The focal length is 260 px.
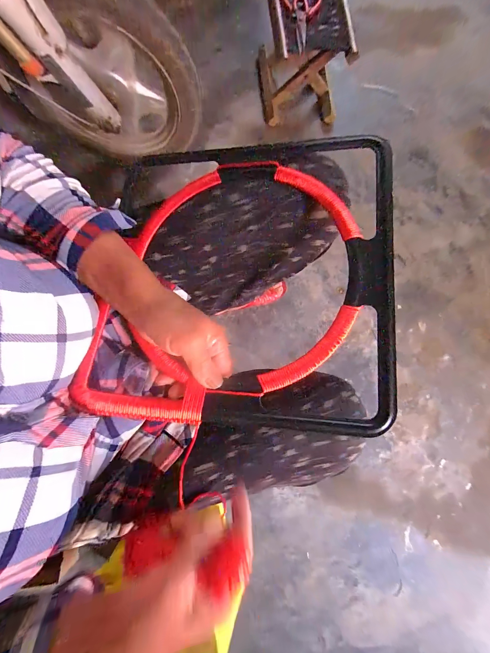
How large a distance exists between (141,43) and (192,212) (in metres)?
0.48

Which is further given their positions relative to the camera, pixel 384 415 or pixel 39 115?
pixel 39 115

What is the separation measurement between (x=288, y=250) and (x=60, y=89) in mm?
614

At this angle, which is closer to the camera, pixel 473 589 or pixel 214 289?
pixel 214 289

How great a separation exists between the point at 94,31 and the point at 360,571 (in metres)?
1.38

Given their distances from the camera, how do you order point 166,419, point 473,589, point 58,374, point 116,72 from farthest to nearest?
point 473,589 → point 116,72 → point 166,419 → point 58,374

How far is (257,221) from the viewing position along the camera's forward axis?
0.32 meters

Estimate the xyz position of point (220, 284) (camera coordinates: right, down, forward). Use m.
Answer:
(-0.035, -0.060, 0.375)

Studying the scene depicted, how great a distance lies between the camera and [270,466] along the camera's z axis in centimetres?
31.1

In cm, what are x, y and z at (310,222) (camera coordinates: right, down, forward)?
(8.0, -12.8, 32.2)

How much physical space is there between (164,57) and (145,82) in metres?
0.08

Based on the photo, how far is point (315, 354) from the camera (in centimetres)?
27.1

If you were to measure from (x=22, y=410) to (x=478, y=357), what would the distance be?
45.11 inches

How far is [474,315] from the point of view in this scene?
854 millimetres

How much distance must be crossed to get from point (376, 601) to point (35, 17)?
1419 mm

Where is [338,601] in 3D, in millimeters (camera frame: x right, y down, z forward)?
(240, 703, 672)

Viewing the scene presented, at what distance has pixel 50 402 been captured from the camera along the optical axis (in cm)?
23.6

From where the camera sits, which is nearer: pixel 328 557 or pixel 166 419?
pixel 166 419

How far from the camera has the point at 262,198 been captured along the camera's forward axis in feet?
1.03

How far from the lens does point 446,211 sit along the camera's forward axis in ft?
2.85

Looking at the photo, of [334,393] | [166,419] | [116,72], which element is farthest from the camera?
[116,72]

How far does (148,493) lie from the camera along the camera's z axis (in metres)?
0.30

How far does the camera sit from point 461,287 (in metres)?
0.86
